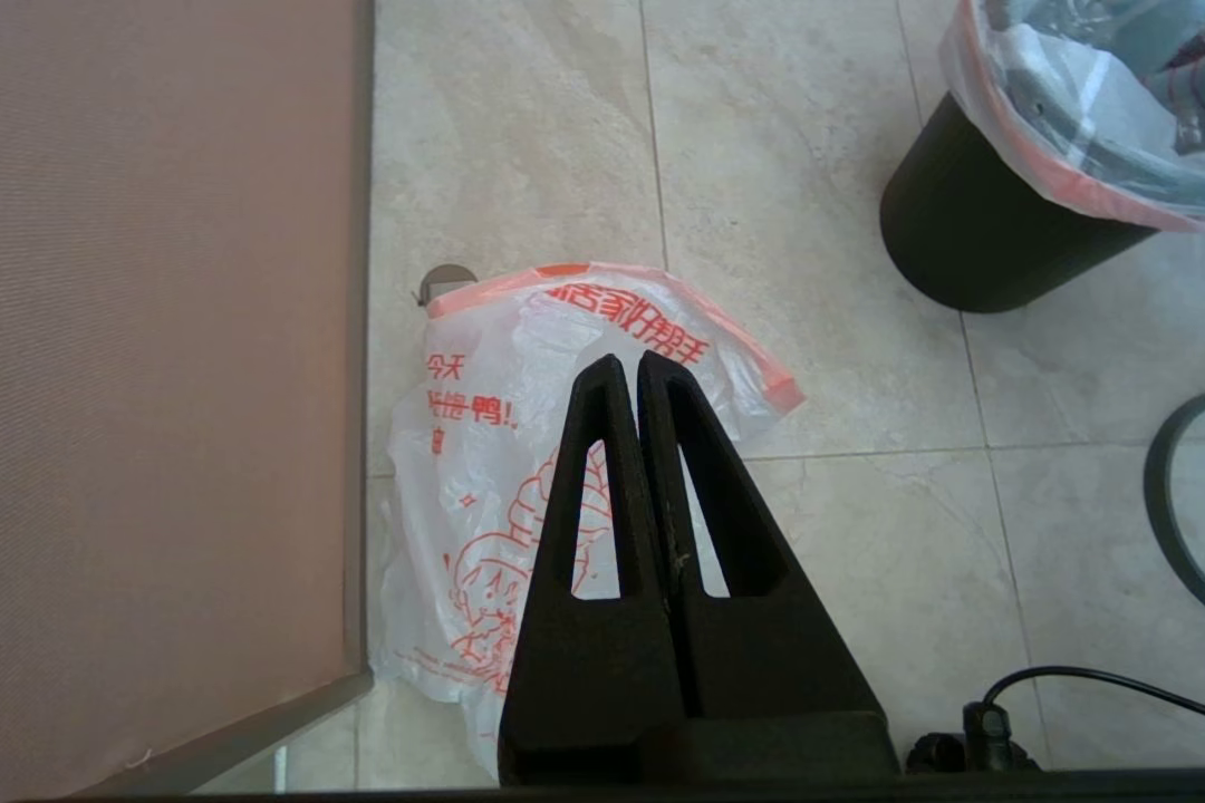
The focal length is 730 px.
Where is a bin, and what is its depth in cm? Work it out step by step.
Location: (972, 239)
Edge pixels: (896, 168), (1068, 280)
Span in pixels = √((1068 − 896)² + (280 − 168)²) = 205 px
Physical span ≈ 19.0 cm
Depth = focal length × physical span ÷ span in pixels = 730 × 19.0 ÷ 205 = 67.7 cm
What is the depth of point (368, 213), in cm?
72.5
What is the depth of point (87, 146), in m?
0.32
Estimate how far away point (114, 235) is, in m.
0.33
